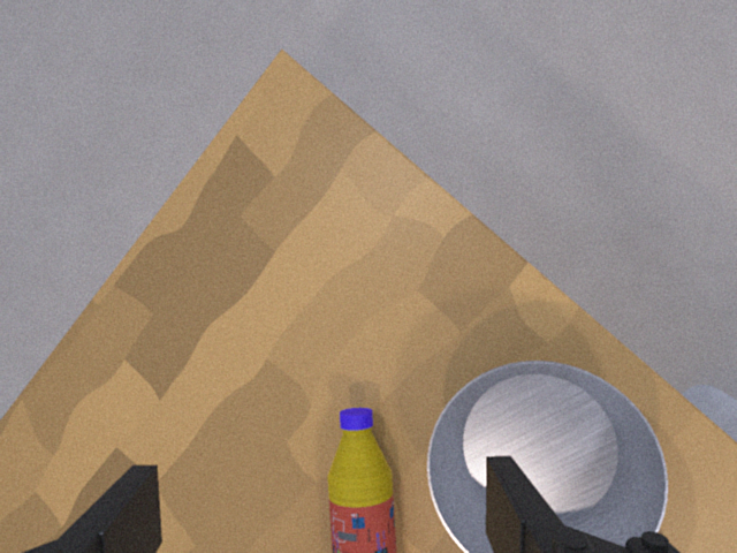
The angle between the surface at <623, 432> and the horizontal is 67 degrees.
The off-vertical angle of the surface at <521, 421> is 90 degrees.
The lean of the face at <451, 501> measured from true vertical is 15 degrees.
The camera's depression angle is 75 degrees.
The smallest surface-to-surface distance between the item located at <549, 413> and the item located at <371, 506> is 5.0 cm.
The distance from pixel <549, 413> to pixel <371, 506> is 17.4 cm.
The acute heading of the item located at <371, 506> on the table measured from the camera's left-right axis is 86 degrees.
